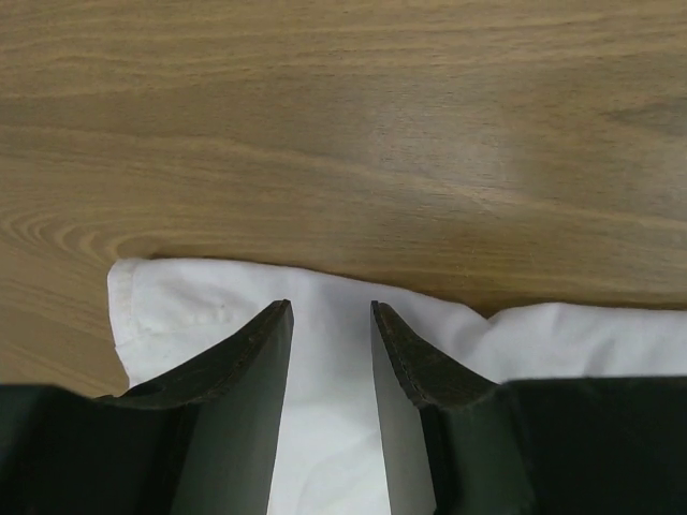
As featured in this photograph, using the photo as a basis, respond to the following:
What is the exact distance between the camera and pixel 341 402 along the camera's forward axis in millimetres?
181

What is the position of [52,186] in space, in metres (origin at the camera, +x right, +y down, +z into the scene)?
(-0.168, -0.044, 0.236)

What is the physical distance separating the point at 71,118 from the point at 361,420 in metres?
0.211

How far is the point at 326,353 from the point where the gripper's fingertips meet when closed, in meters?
0.036

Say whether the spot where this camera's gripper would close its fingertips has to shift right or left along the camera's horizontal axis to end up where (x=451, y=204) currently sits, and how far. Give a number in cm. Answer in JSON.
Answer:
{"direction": "right", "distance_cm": 4.3}

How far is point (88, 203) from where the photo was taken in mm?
227

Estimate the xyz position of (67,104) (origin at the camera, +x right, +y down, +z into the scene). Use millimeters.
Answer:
(-146, -83, 216)

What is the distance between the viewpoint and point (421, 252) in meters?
0.156

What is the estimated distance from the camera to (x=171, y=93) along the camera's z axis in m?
0.187

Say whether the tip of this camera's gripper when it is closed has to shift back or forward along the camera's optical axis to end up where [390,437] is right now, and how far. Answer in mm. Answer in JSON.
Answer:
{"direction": "back", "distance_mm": 55}

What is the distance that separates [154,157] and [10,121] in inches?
4.42

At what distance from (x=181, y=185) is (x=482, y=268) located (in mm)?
140

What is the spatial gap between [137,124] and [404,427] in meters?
0.193

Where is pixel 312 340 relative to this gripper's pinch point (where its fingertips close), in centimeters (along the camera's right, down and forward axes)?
(-0.8, 1.7, 3.0)

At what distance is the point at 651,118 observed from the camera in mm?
119

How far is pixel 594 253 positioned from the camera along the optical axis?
0.435ft

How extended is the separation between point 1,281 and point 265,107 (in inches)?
9.53

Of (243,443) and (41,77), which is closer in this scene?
(243,443)

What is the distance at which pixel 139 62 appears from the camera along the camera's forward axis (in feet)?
0.625

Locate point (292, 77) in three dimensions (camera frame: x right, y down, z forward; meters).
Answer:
(-0.021, -0.072, 0.161)

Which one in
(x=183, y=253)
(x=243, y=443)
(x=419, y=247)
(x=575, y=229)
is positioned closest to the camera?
(x=243, y=443)

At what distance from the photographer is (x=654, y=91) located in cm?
11.7

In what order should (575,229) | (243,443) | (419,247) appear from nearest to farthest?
(243,443) < (575,229) < (419,247)

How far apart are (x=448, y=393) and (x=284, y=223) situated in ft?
0.401

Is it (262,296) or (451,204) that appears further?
(262,296)

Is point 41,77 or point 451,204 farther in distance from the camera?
point 41,77

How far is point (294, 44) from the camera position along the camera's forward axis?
158 millimetres
